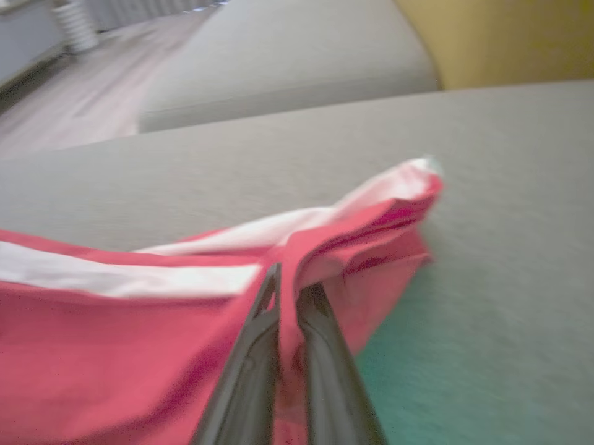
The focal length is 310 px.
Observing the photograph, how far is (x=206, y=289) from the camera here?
15.3 cm

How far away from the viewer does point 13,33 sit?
2040mm

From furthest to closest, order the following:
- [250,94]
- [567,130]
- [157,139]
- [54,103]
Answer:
[54,103] → [250,94] → [157,139] → [567,130]

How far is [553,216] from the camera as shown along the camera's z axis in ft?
0.61

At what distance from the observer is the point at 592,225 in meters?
0.18

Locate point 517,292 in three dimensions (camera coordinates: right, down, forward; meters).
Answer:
(0.115, 0.036, 0.158)

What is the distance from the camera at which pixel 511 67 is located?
423 mm

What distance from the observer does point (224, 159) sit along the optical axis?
299mm

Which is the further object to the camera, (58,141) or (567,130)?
(58,141)

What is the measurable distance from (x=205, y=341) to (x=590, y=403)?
6.66 inches

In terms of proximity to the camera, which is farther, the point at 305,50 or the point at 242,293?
the point at 305,50

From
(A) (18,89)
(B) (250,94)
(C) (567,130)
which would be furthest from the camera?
(A) (18,89)

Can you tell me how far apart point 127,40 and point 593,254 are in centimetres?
355.2

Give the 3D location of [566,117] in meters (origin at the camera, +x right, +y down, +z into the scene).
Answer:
(0.229, -0.090, 0.264)

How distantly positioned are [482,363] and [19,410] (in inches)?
8.35

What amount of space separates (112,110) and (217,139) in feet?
5.23

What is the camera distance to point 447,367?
0.14 m

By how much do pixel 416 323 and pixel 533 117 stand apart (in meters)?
0.23

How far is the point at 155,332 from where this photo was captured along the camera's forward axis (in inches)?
5.71

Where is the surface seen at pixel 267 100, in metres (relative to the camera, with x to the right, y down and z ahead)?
(-0.050, -0.204, 0.525)

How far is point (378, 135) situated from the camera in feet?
0.93

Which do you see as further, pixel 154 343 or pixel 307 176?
pixel 307 176
